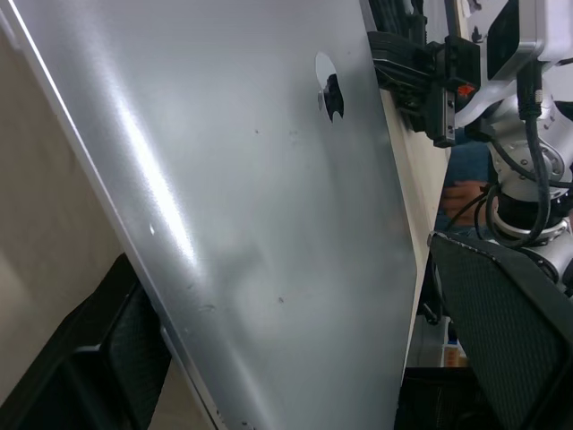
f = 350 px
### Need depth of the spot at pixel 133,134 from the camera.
roughly 6.6 centimeters

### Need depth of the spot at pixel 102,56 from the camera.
roughly 6.3 centimeters

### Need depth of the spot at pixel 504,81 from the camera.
roughly 24.7 centimeters

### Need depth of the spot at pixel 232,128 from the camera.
roughly 8.7 centimeters

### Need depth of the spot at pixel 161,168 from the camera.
roughly 6.9 centimeters

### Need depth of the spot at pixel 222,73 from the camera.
roughly 8.8 centimeters

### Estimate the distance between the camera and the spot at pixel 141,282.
roughly 6.6 centimeters

